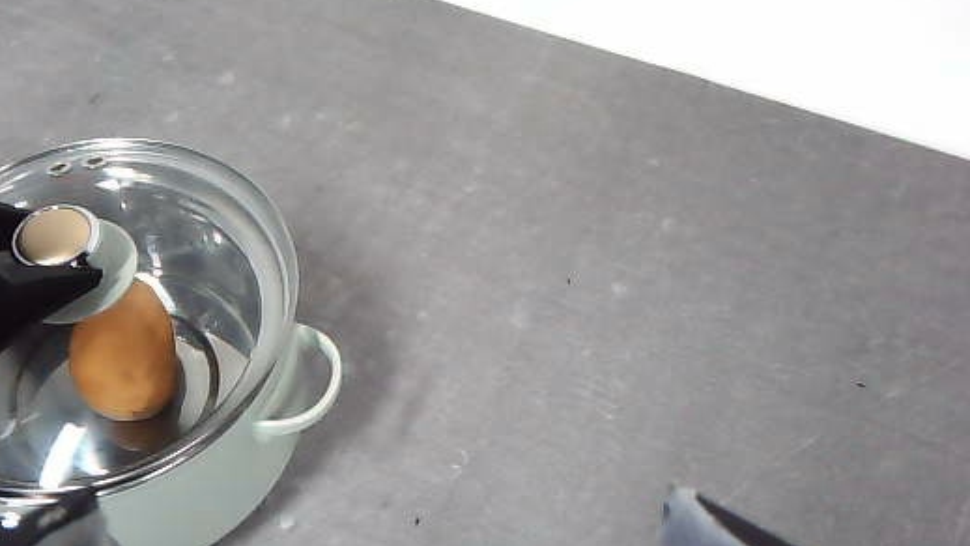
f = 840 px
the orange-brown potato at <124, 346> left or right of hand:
left
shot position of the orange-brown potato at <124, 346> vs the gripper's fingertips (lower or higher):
higher
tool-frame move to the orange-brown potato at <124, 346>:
left: 6.1 inches, down: 4.3 inches and forward: 13.7 inches
